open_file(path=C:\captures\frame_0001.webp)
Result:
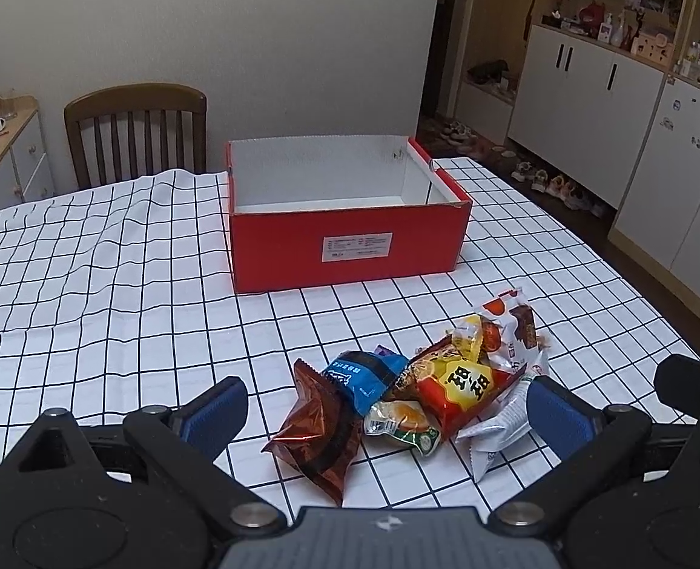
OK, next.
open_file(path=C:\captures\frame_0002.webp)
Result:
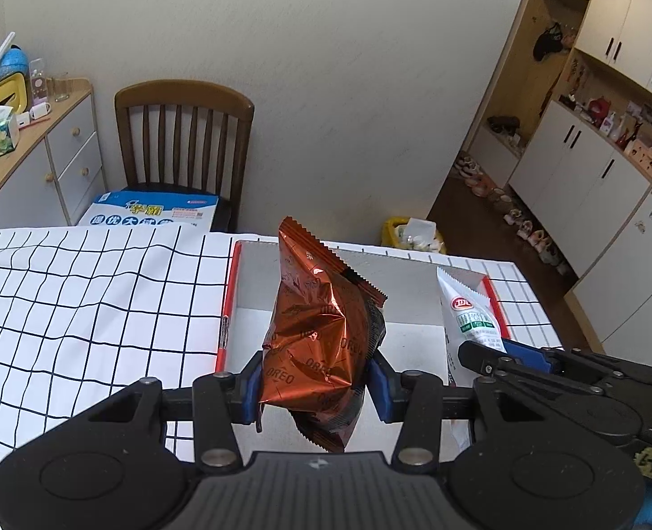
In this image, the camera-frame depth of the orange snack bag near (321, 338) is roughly 123 mm.
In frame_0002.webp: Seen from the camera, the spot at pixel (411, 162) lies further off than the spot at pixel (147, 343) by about 844 mm.
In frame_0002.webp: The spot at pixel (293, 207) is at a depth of 1230 mm.
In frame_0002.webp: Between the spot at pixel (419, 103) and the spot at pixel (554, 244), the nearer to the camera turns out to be the spot at pixel (419, 103).
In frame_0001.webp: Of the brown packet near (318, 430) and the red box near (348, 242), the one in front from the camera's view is the brown packet.
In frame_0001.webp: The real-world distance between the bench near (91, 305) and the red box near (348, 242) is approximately 309 mm.
